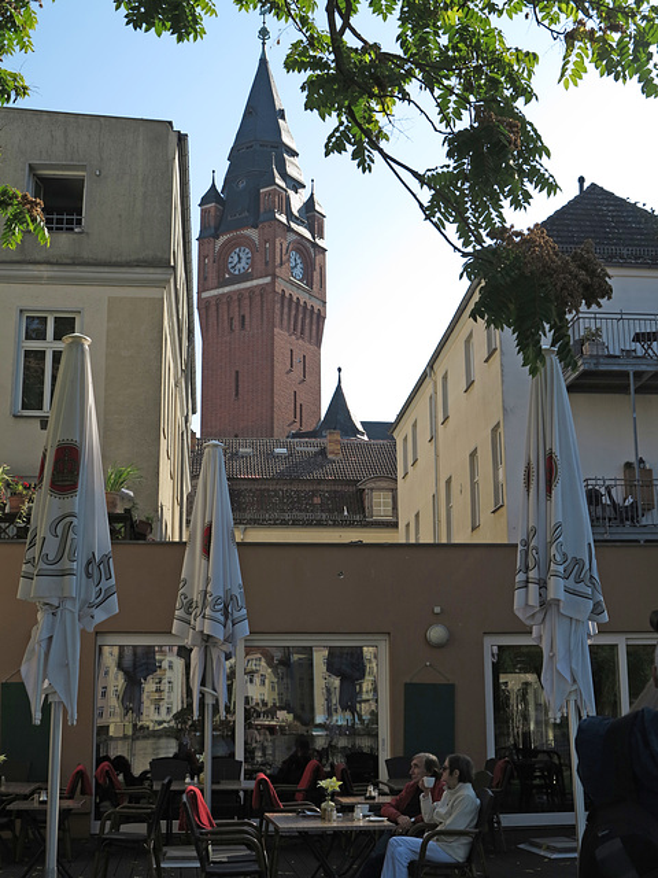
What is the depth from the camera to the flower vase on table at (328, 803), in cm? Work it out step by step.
Opposite edges: (329, 778), (333, 821)
True size across the view ~ 34.8 cm
Size in the image = sqrt((333 - 329)**2 + (821 - 778)**2) = 43 px
Focal length ~ 1110 px
Distance from the camera = focal length * true size / size in the image = 1110 * 34.8 / 43 = 898.3 cm
